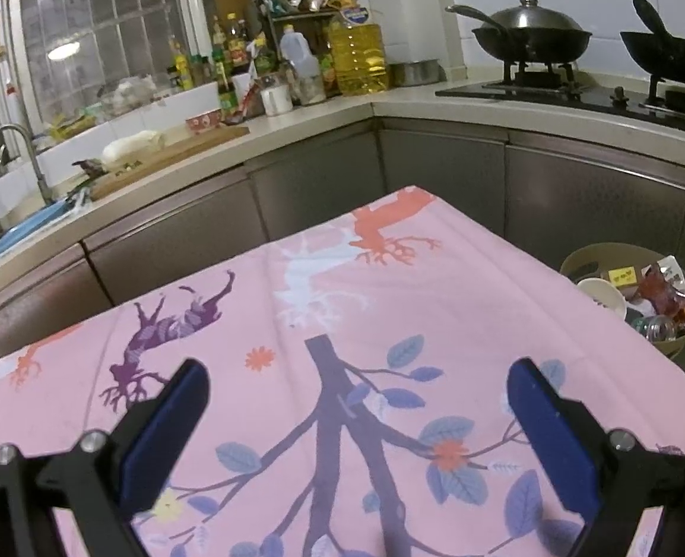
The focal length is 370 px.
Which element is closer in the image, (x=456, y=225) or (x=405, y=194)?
(x=456, y=225)

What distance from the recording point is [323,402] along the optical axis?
0.298m

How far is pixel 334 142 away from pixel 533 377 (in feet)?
2.774

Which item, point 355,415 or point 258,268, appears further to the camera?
point 258,268

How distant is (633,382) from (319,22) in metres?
1.313

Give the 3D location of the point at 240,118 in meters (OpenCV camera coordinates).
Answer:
(-0.320, -0.494, 1.031)

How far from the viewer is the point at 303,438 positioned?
27.3 centimetres

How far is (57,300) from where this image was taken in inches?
21.95

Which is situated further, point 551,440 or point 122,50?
point 122,50

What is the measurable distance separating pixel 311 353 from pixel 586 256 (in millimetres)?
400

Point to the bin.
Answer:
(674,345)

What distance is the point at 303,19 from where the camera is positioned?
1.016 m

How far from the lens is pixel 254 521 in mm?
218

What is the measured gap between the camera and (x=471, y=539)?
182mm

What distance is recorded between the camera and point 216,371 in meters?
0.349

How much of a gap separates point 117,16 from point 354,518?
5.235 feet

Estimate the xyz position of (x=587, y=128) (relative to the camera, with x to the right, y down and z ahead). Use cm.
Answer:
(41.0, -25.0, 47.6)

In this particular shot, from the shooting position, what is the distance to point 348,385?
30.9cm

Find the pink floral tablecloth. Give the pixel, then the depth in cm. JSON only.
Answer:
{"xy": [291, 342], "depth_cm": 36.4}
